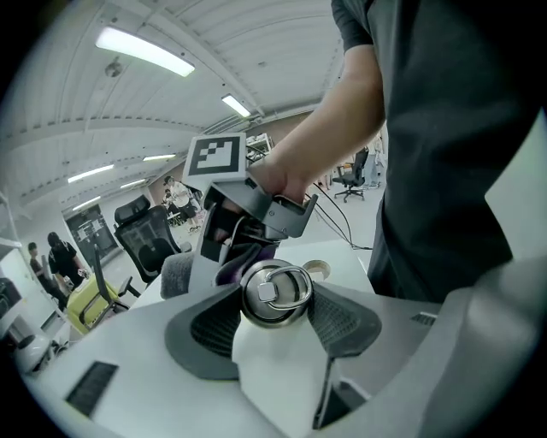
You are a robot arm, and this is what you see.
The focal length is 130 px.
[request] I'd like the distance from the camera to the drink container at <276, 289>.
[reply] 9.6 cm.
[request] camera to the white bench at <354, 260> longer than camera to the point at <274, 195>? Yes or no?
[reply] Yes.
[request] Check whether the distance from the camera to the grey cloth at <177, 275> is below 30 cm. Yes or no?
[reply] Yes.
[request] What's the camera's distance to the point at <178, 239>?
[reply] 310.9 cm.
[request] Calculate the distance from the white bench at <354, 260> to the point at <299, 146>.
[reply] 23.6 cm.
